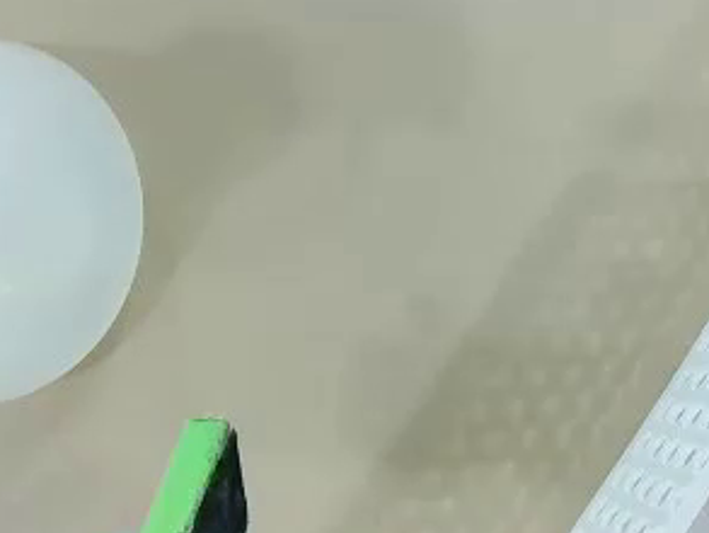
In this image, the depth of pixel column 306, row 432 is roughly 26 cm.
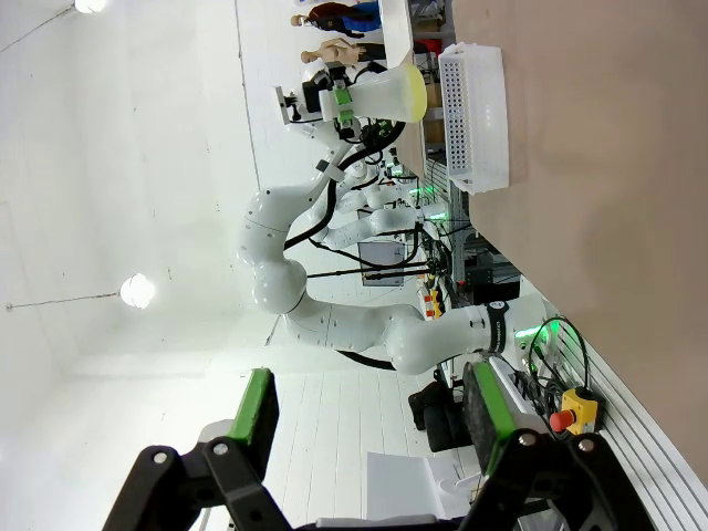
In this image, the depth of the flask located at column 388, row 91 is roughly 61 cm.
